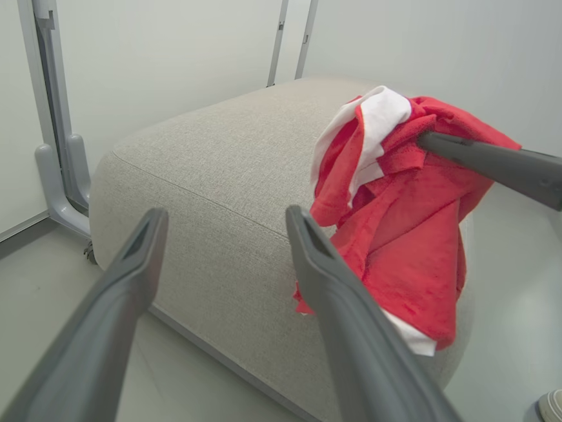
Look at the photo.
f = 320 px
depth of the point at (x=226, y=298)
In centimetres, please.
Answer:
Depth: 40.2 cm.
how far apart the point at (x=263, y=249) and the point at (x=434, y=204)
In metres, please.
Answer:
I'd say 0.196 m.
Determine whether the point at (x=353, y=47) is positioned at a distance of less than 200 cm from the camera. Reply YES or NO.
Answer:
YES
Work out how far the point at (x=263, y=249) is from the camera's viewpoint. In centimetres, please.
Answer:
36.3 cm from the camera.
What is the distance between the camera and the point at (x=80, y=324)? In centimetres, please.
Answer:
Roughly 6.1 cm.
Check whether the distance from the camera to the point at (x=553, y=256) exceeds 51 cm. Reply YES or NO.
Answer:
YES
